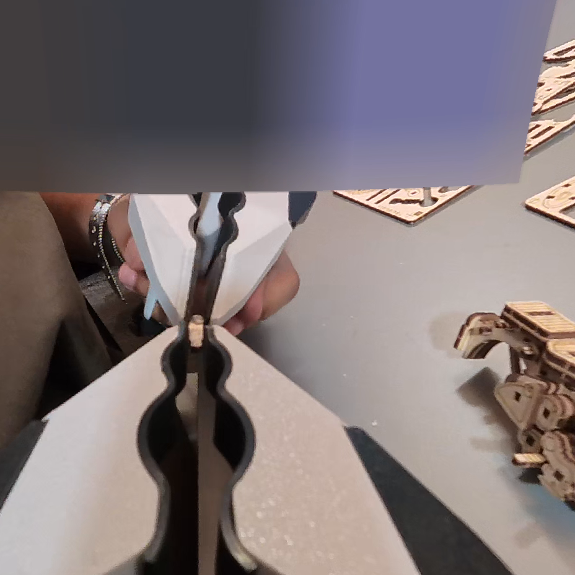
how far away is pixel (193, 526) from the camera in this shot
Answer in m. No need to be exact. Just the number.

0.20

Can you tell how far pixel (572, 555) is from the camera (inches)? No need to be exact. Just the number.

6

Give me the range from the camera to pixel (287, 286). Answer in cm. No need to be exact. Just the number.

24

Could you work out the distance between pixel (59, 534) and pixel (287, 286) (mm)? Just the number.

186

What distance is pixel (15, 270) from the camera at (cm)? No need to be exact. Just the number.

22

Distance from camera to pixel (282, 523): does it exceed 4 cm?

Yes

